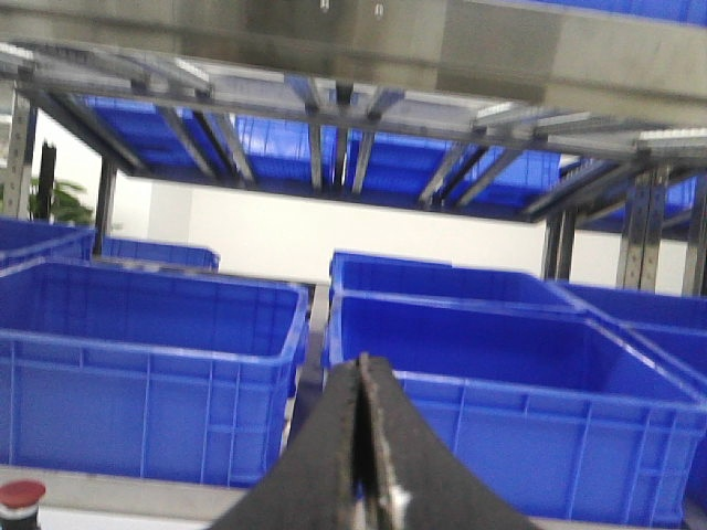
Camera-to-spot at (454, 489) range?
That's 69 mm.
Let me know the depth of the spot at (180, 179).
2344 mm or so.
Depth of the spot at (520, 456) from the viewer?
It's 586 mm away.
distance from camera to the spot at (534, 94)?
The camera is 621 mm from the spot at (534, 94).
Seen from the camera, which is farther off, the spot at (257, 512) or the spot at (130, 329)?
That would be the spot at (130, 329).
